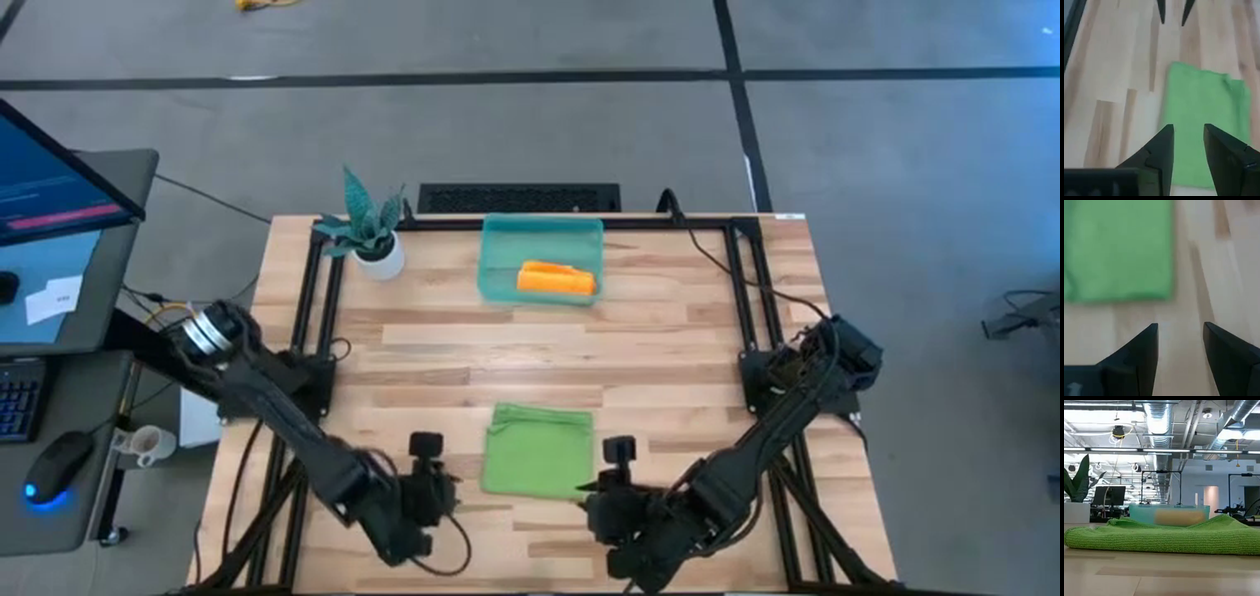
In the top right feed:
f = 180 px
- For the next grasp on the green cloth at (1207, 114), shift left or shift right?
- Right, I think.
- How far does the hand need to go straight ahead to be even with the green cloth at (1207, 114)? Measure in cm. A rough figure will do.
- Around 18 cm to go.
